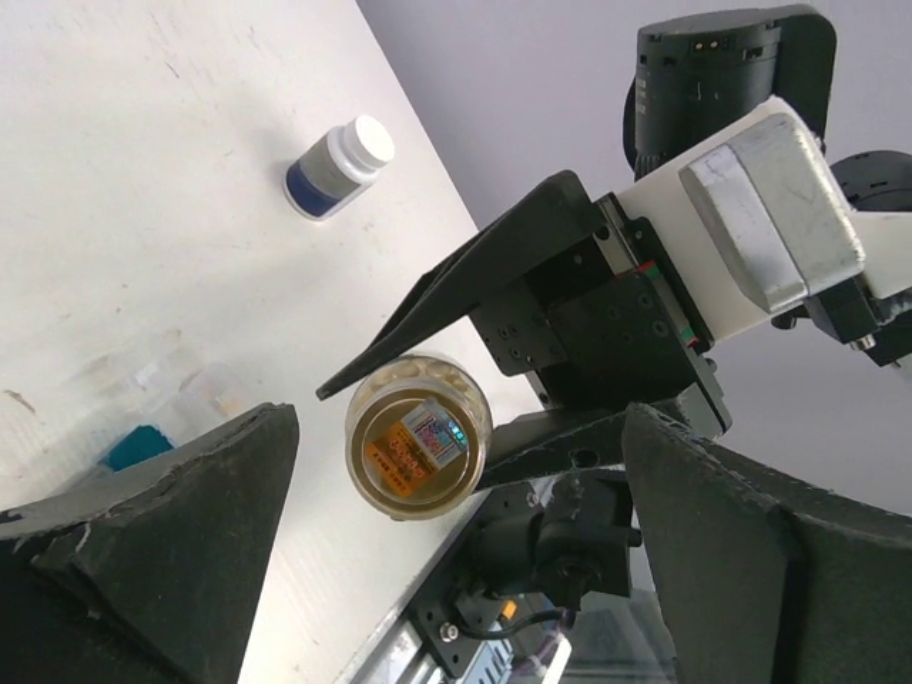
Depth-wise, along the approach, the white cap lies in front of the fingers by 11 inches.
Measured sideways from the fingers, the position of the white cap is 3 inches left.
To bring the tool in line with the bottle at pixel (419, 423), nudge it left.
